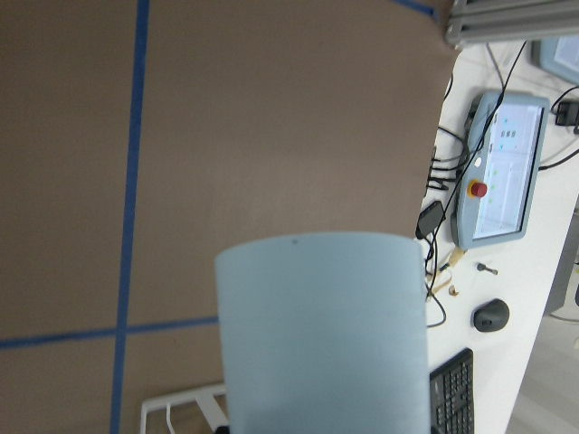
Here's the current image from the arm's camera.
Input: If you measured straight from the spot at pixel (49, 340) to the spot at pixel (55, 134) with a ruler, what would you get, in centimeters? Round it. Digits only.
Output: 19
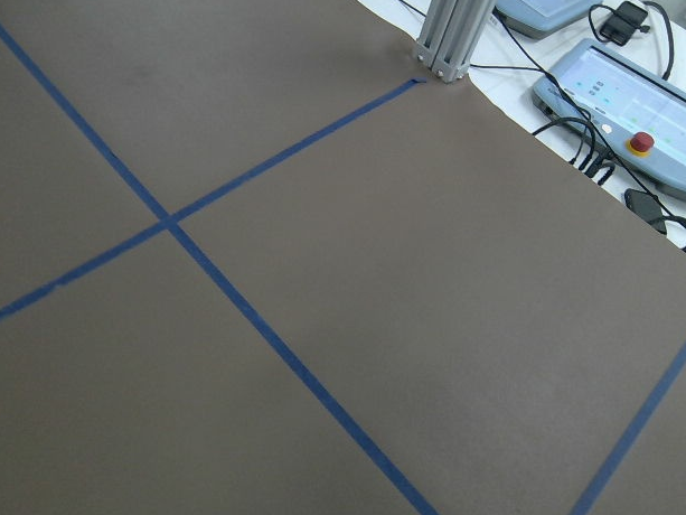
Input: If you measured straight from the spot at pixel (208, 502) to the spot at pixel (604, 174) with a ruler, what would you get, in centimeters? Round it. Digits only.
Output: 59
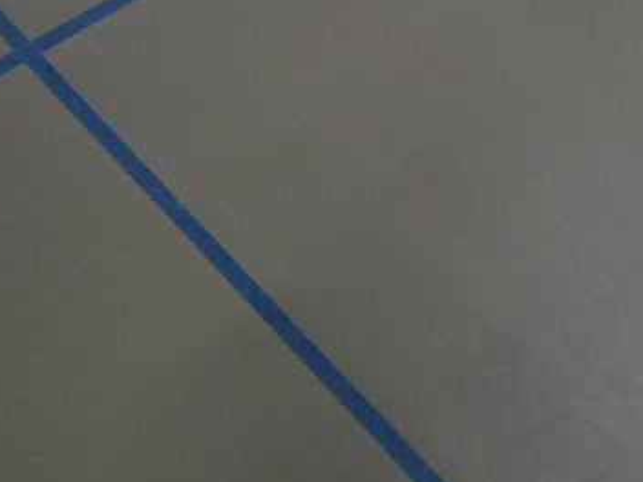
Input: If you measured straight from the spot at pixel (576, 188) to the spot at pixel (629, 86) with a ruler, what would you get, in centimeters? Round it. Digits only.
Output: 9
